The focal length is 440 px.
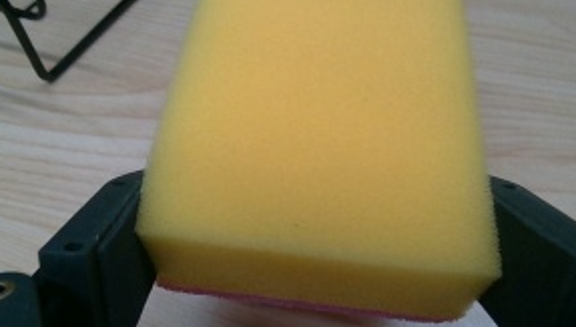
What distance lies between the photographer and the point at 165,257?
0.257ft

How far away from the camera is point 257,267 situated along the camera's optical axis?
0.076m

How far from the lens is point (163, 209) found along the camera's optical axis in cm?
7.5

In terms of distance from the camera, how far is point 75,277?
0.206 ft

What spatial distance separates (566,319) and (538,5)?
21.2 cm

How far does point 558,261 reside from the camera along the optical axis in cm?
6.9

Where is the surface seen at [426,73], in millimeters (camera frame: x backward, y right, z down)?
(-92, 29, -19)

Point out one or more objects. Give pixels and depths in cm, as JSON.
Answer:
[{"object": "sponge", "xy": [318, 131], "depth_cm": 8.4}]

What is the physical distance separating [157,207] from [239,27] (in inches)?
1.74

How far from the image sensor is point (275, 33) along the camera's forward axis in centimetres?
9.5

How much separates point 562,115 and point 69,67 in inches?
8.37

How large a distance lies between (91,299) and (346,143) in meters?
0.051

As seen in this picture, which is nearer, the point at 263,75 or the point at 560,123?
the point at 263,75

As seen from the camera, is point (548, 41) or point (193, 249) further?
point (548, 41)

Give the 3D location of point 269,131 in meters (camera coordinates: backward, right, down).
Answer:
(-0.083, -0.004, -0.006)

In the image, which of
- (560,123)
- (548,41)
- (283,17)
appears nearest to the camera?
(283,17)

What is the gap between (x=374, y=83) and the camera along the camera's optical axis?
90 mm

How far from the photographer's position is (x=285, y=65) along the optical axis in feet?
0.298
